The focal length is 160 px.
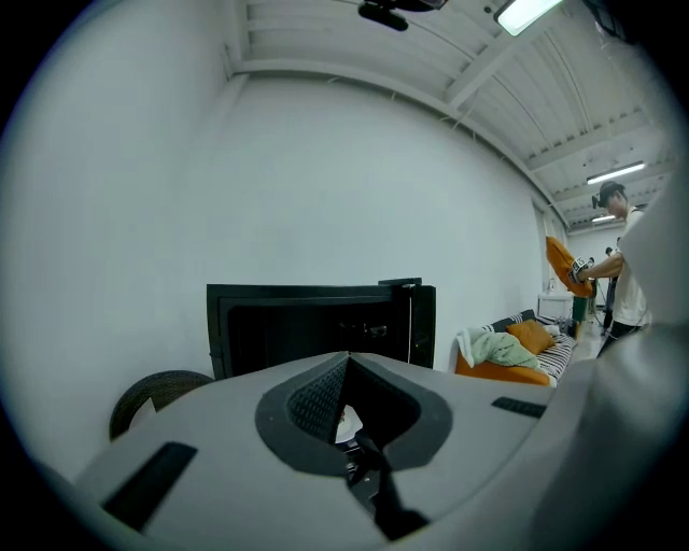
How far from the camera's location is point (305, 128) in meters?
0.801

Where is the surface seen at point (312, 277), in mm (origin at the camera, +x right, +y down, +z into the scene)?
(-166, 17, 790)

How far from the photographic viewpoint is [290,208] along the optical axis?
30.33 inches

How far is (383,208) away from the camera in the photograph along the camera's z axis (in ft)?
2.968

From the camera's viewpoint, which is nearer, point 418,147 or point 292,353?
point 292,353

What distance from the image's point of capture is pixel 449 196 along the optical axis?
41.79 inches

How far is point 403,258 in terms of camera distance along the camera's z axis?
0.924 m

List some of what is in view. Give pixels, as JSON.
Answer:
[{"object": "fridge", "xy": [313, 322]}, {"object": "person", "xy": [623, 265]}]

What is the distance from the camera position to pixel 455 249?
3.441ft

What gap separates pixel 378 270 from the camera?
88.0 cm

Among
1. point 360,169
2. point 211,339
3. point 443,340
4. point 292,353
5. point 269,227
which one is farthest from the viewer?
point 443,340

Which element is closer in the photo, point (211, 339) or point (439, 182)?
point (211, 339)

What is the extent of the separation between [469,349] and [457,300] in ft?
1.148

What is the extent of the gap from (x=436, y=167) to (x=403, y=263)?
2.851ft

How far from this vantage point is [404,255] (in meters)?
0.927

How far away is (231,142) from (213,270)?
2.502 feet

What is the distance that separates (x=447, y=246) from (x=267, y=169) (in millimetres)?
1227

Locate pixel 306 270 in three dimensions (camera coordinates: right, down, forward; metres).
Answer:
(-0.197, -0.015, 0.783)
